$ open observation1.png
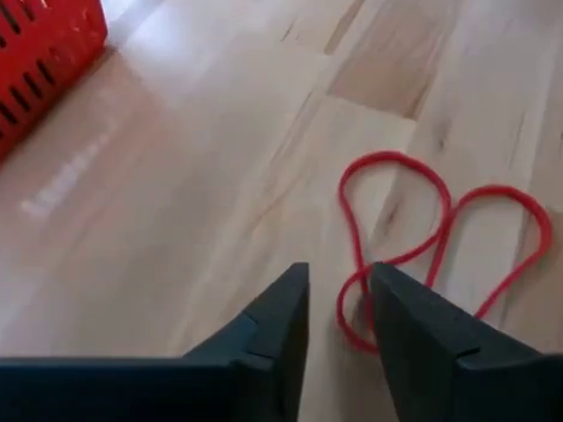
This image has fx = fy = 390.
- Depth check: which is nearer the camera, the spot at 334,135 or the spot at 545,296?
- The spot at 545,296
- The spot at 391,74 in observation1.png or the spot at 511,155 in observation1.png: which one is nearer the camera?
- The spot at 511,155 in observation1.png
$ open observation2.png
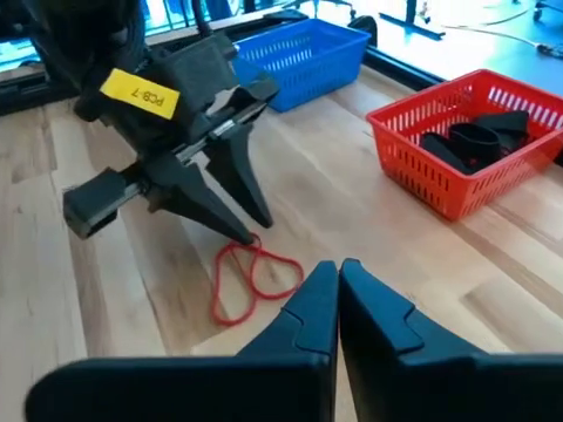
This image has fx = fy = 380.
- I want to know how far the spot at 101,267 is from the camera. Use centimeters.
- Approx. 30.1 cm
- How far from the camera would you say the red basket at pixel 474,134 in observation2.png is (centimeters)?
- Approx. 32.7 cm
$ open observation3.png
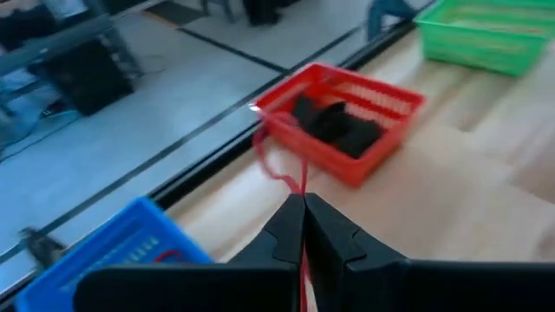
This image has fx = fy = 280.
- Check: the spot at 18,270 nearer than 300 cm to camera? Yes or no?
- Yes
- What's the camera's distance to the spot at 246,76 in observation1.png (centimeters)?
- Approx. 16.3 cm
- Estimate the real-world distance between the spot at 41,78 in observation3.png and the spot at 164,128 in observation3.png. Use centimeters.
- Approx. 115.6 cm
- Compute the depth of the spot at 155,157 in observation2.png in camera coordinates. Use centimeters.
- Approx. 25.1 cm
